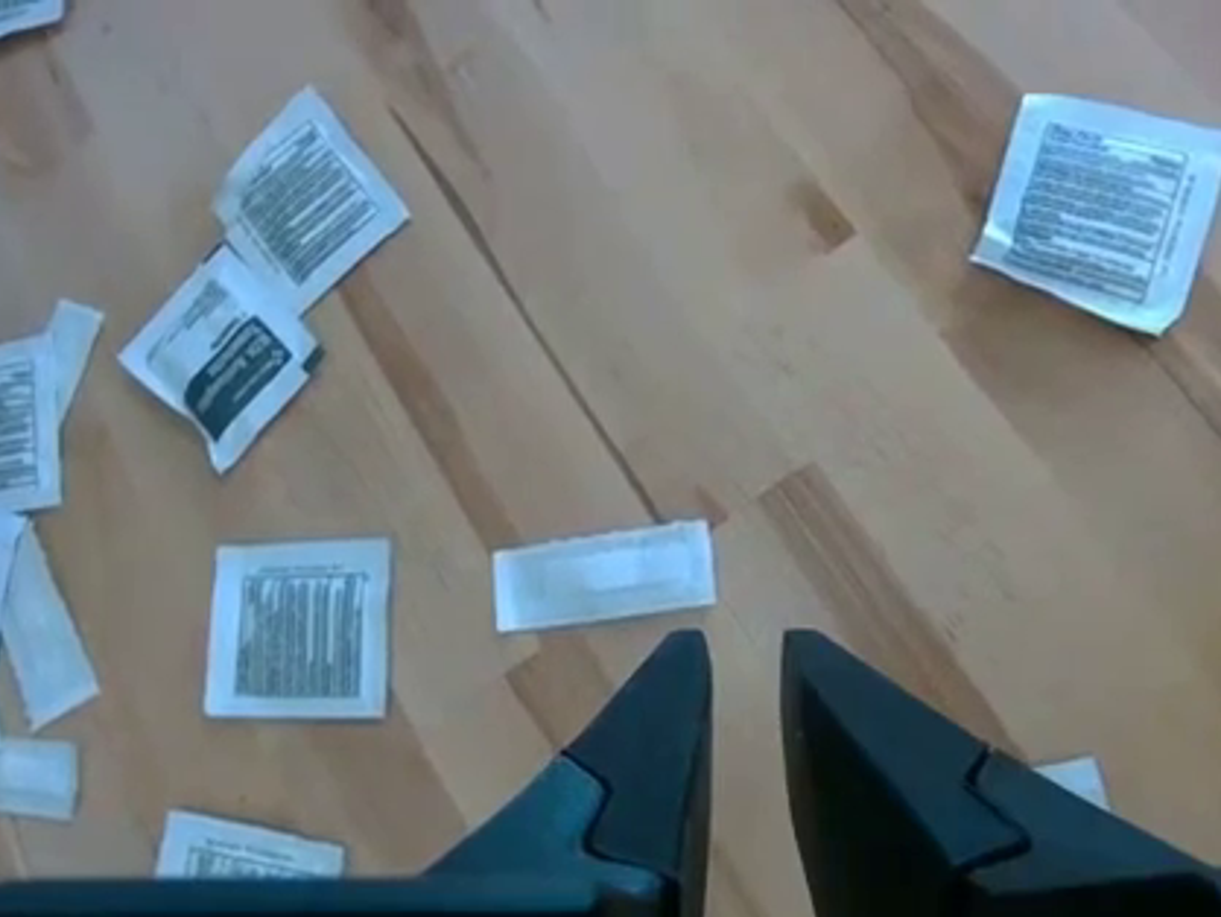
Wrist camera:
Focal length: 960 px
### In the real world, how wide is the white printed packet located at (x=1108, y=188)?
5.2 cm

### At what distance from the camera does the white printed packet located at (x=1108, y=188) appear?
23.6 cm

